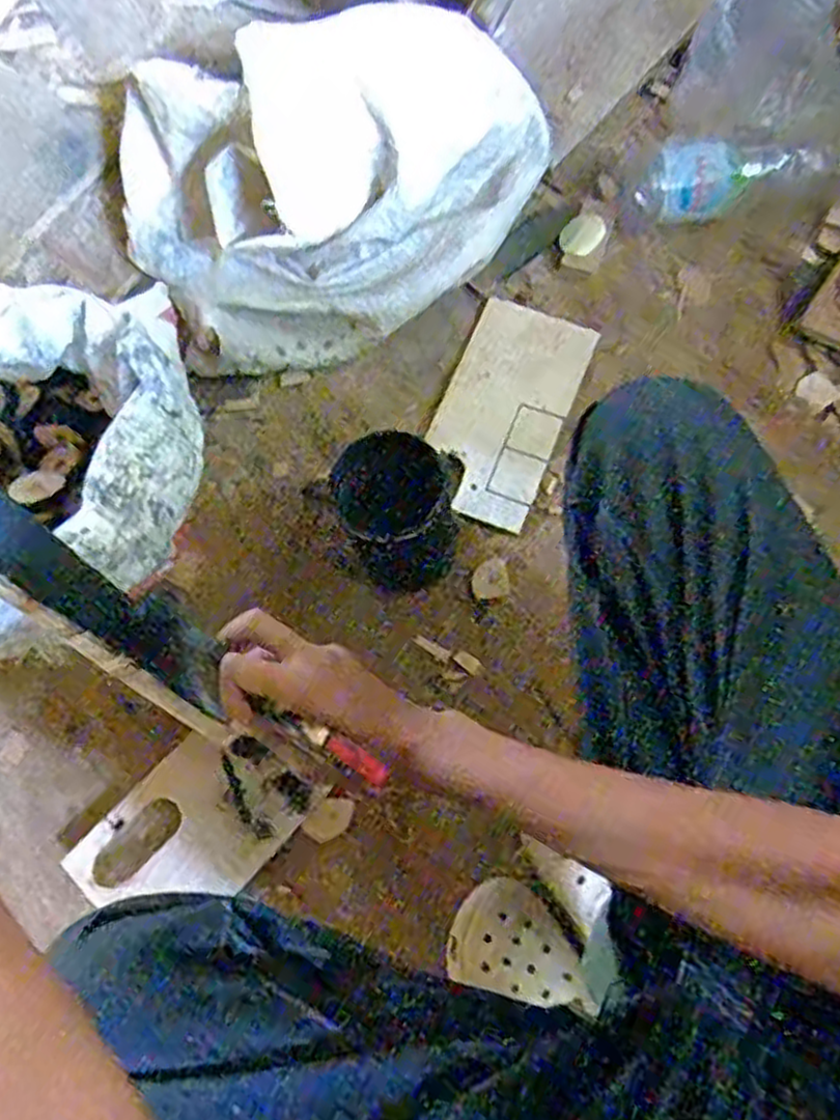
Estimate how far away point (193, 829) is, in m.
0.679
